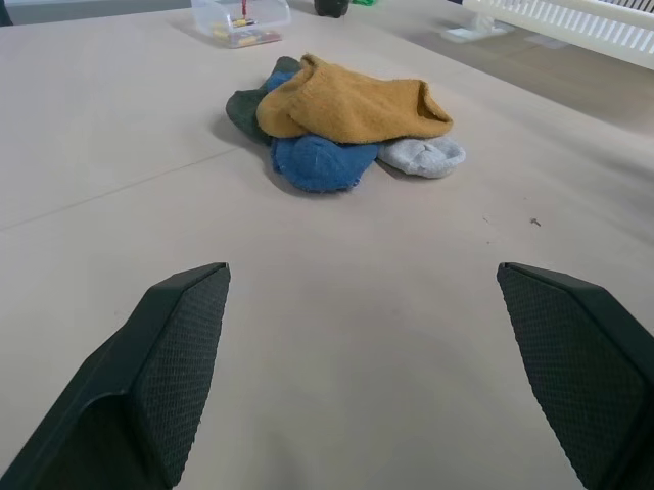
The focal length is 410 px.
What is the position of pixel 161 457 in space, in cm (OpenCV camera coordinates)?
(-2.6, 3.4, 6.4)

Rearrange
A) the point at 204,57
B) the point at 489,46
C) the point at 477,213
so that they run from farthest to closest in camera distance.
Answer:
the point at 489,46
the point at 204,57
the point at 477,213

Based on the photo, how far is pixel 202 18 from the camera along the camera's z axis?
1.734 ft

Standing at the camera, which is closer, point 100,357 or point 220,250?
point 100,357

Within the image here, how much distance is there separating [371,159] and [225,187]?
11.0cm

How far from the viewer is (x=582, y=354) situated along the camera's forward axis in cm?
6.9

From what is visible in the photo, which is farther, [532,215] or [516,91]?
[516,91]

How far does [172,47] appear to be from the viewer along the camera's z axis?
487mm

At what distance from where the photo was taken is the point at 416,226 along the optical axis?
0.275 m

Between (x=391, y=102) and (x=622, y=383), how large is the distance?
1.102 ft

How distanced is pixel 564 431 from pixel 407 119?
304 mm

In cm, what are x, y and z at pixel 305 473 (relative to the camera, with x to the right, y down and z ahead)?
(-0.7, 8.5, 15.0)

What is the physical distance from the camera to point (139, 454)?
0.062 metres

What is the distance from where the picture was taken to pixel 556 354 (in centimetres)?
7.8

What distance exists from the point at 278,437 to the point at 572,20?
0.530 meters

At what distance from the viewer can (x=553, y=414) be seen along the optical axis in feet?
0.258

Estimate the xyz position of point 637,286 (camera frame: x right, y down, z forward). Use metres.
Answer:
(0.192, 0.025, 0.245)

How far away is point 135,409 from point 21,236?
237 mm

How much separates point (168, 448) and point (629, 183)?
409 millimetres

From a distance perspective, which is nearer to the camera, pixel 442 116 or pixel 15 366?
pixel 15 366

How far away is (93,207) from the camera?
26.1cm

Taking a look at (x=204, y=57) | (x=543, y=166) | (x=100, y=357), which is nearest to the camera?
(x=100, y=357)

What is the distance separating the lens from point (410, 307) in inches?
8.58
